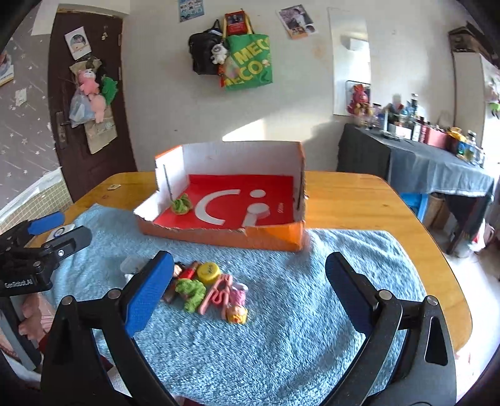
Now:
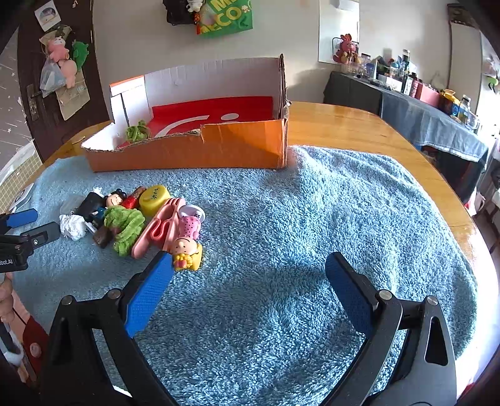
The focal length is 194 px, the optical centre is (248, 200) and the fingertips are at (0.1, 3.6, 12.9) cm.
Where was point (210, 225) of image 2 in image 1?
[251, 294]
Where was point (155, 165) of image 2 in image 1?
[202, 241]
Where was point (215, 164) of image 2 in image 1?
[251, 246]
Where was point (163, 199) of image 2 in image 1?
[217, 274]
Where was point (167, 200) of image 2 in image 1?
[220, 275]
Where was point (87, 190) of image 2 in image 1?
[142, 251]
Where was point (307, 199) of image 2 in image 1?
[314, 278]
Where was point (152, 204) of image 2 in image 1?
[209, 277]
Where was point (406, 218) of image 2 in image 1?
[385, 286]
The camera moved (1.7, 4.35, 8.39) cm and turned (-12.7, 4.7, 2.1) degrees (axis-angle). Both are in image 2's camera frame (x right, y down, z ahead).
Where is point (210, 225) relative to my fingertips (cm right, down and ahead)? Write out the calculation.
Match in image 1: (251, 294)
Lens distortion: small
With the camera's turn undone = (251, 294) rotated by (12.7, -4.7, -2.1) degrees = (238, 246)
Disparity in x = 238 - 210 = 28 px
Pixels from centre = 238 - 248 = -10 px
Depth = (focal length * move right - pixels from centre * move ahead) / disparity = (194 * 1.7 - (-10) * 8.39) / 28 = (329.8 - (-83.9)) / 28 = 413.7 / 28 = 14.8 cm
Right of the camera = (x - centre x) * depth / focal length = (210 - 248) * 14.8 / 194 = -2.9 cm
Down from the camera = (y - centre y) * depth / focal length = (225 - 200) * 14.8 / 194 = 1.9 cm
From the fingertips = (right, down, depth) - fingertips = (-2.9, 1.9, 14.8) - (0.1, 3.6, 12.9) = (-3.0, -1.7, 1.9) cm
Between the fingers? no
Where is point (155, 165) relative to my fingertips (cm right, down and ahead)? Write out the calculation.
Match in image 1: (202, 241)
Lens distortion: too large to triangulate
Estimated depth ≈ 20.4 cm
Right of the camera ≈ -10.8 cm
Down from the camera ≈ -4.0 cm
From the fingertips = (right, down, depth) - fingertips = (-10.8, -4.0, 20.4) - (0.1, 3.6, 12.9) = (-10.9, -7.6, 7.5) cm
Between the fingers? no
